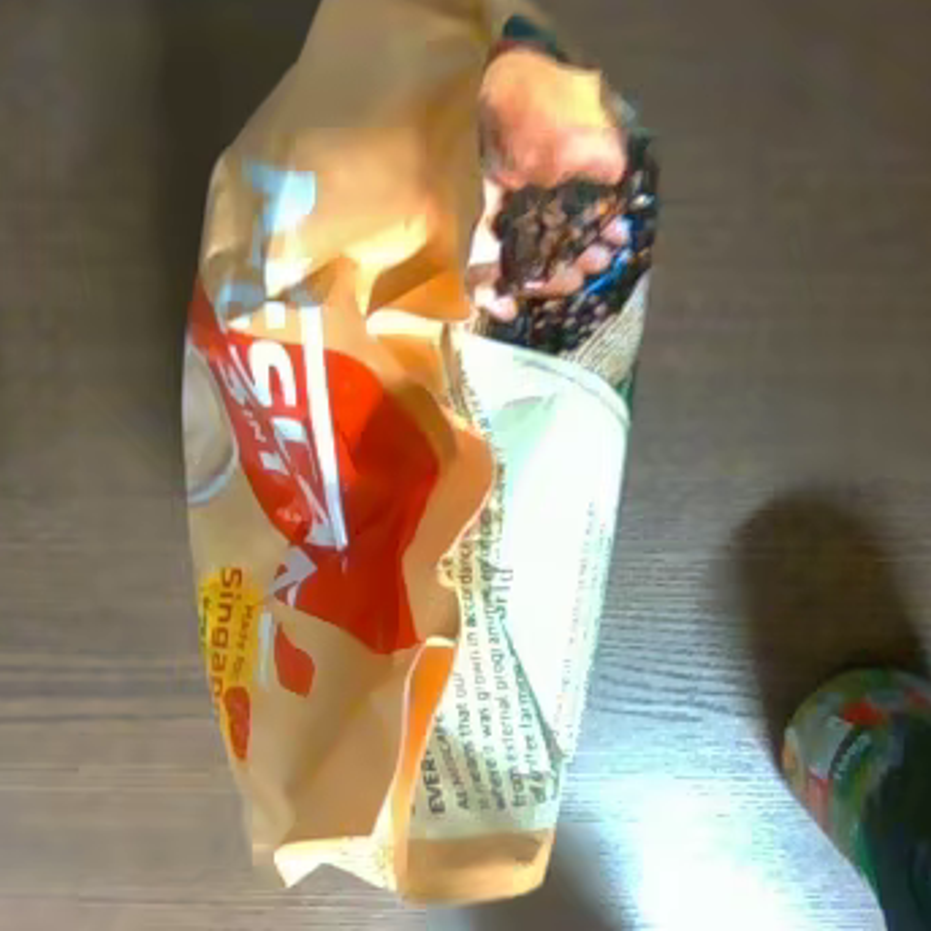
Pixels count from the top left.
1. Looking at this frame, how far are the fingertips from the packet located at (422,294)? Measure in inches. Round it. Just the number.
4
